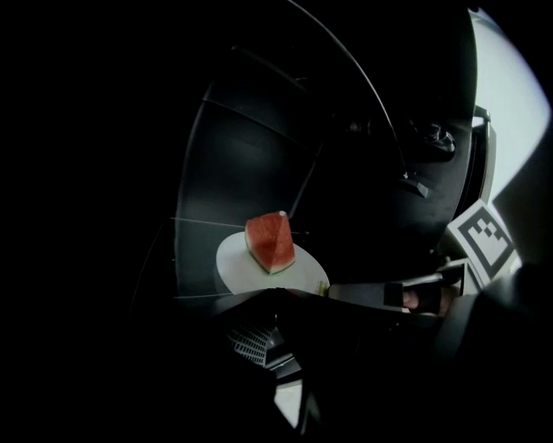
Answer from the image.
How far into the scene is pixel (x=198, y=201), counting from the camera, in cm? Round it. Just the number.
23

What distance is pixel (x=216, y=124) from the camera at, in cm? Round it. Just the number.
19

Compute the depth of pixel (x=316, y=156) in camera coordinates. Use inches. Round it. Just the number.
12

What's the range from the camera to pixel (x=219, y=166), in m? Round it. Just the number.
0.23

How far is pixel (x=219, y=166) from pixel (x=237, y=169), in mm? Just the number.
35

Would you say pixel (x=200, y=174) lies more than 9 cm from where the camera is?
yep

